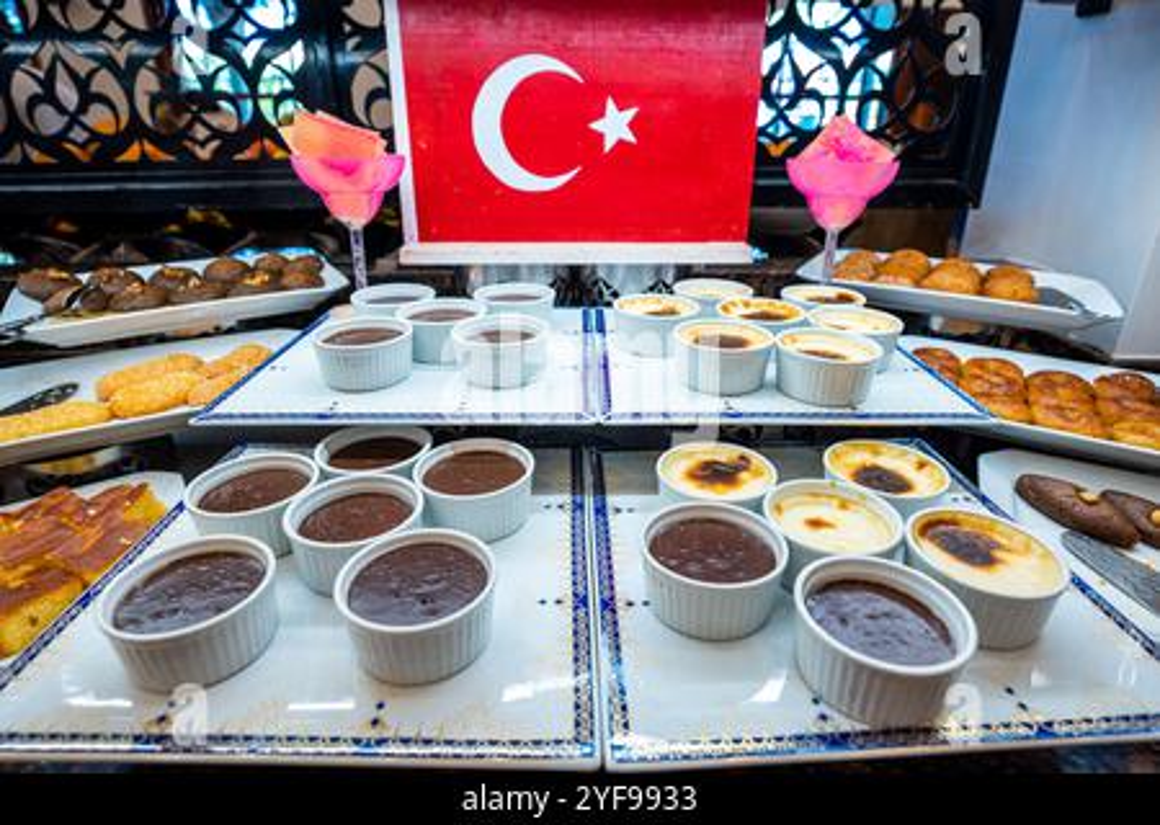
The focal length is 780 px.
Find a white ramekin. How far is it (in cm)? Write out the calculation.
Pixel: (202, 638)
Endpoints: (117, 653), (274, 591)
Size in the image = √((274 − 117)² + (653 − 591)²) = 169 px
Real size ≈ 9.0 cm
Distance from the camera = focal length × real size ÷ size in the image = 780 × 9.0 ÷ 169 = 41.5 cm
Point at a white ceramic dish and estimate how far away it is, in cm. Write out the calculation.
Pixel: (993, 308)
Endpoints: (797, 271), (1122, 313)
Size in the image = √((1122 − 797)² + (313 − 271)²) = 328 px
Real size ≈ 31.8 cm
Distance from the camera = focal length × real size ÷ size in the image = 780 × 31.8 ÷ 328 = 75.6 cm
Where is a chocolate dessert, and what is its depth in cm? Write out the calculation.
Pixel: (189, 591)
Endpoints: (114, 622), (261, 563)
Size in the image = √((261 − 114)² + (622 − 563)²) = 158 px
Real size ≈ 9.1 cm
Distance from the camera = focal length × real size ÷ size in the image = 780 × 9.1 ÷ 158 = 44.9 cm
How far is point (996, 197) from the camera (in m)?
1.08
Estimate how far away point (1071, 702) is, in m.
0.42
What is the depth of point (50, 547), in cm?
55.7
